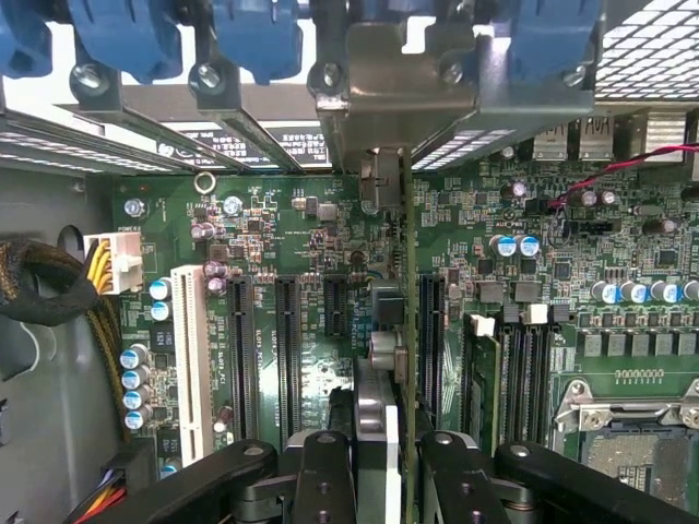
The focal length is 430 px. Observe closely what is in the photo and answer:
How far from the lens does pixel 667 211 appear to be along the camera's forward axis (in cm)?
18.3

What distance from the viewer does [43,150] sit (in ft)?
0.362

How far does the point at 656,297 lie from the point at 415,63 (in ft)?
0.565

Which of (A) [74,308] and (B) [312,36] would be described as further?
(A) [74,308]

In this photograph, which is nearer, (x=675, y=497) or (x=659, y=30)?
(x=659, y=30)

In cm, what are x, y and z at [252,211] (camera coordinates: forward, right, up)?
(18.1, -4.0, 2.4)

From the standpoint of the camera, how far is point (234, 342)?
0.611 ft

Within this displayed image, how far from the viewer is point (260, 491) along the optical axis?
0.092 metres

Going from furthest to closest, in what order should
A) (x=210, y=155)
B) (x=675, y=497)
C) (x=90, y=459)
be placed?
(x=675, y=497)
(x=90, y=459)
(x=210, y=155)

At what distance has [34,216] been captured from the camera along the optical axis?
146 mm

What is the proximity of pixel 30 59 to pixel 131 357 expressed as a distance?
5.53 inches

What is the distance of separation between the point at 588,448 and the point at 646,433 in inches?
1.05

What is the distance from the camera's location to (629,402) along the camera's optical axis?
0.621 ft

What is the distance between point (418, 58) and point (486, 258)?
5.00 inches

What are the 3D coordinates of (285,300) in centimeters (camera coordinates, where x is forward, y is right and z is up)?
(18.4, -2.7, -1.4)

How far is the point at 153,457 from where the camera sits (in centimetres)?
18.8

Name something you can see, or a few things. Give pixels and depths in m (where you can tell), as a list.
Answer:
- gpu [384, 419]
- motherboard [283, 228]: 0.182 m

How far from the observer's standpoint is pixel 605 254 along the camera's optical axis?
0.184 m
